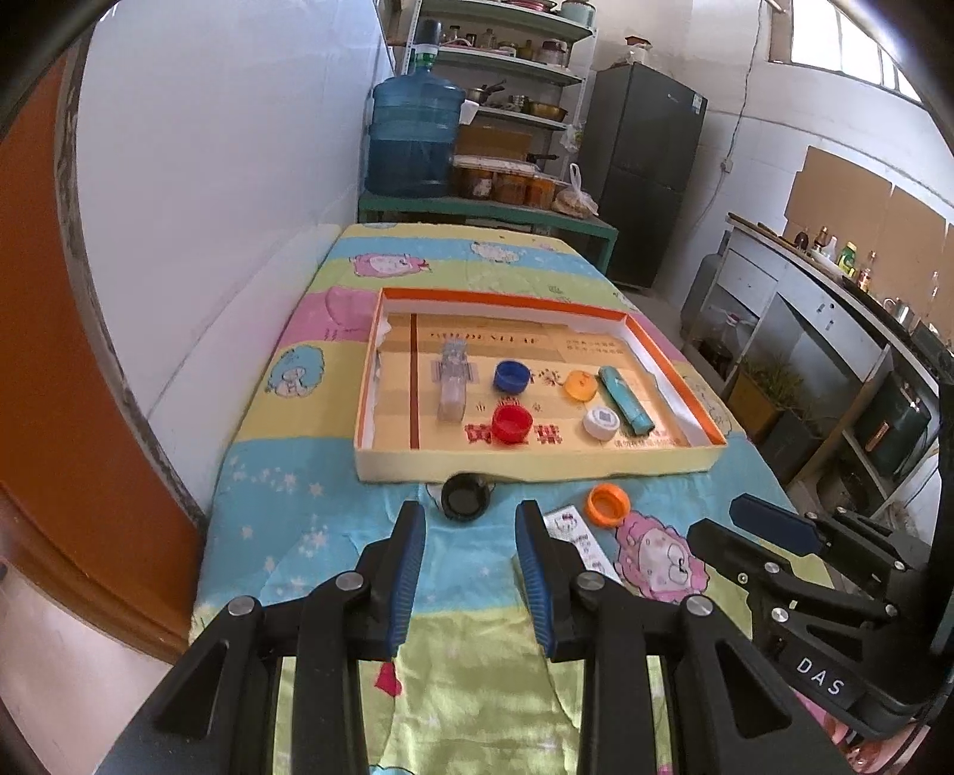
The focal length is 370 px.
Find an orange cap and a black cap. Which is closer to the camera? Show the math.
Orange cap: pixel (580, 386), depth: about 31.3 cm
Black cap: pixel (464, 496), depth: about 22.4 cm
Comparison: 22.4 < 31.3
Closer to the camera: black cap
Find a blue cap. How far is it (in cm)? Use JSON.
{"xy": [512, 377], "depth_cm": 31.6}
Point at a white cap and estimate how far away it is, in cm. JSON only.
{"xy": [601, 423], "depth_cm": 28.4}
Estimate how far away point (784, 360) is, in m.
1.11
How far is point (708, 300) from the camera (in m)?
1.31
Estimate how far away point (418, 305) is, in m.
0.38
